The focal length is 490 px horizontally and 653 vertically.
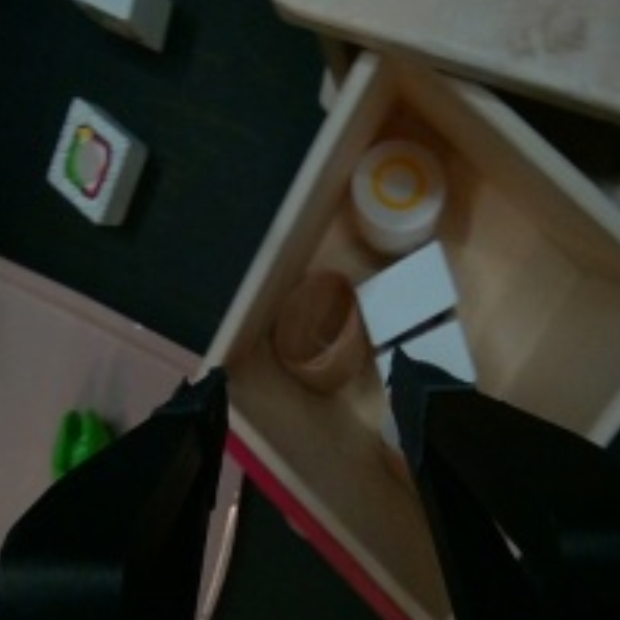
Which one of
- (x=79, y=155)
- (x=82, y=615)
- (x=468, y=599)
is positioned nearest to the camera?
(x=82, y=615)

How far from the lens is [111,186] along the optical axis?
253 mm

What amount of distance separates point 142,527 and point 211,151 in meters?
0.214

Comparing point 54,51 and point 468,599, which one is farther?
point 54,51

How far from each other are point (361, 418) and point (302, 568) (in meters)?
0.076

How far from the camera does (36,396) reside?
0.296 m

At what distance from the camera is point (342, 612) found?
10.49 inches

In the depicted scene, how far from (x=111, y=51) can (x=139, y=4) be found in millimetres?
49

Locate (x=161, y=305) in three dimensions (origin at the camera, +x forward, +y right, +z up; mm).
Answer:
(277, -85, 2)

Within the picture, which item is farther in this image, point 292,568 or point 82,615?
point 292,568

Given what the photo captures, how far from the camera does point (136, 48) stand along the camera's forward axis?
273 mm

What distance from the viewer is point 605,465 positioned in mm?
83

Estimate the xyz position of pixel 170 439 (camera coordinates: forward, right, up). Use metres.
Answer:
(0.100, -0.029, -0.020)

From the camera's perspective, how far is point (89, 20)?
0.278 metres

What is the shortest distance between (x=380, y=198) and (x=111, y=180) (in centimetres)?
14.1

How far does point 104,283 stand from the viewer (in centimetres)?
28.3

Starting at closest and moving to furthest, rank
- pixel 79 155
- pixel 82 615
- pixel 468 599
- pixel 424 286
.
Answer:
pixel 82 615, pixel 468 599, pixel 424 286, pixel 79 155

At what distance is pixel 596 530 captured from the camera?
73 mm

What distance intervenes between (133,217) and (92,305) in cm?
4.4

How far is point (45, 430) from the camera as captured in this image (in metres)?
0.296

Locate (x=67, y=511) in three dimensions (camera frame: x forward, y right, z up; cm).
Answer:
(7.6, -3.9, -2.4)

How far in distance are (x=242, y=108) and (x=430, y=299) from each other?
0.128 metres

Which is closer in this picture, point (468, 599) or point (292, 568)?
point (468, 599)
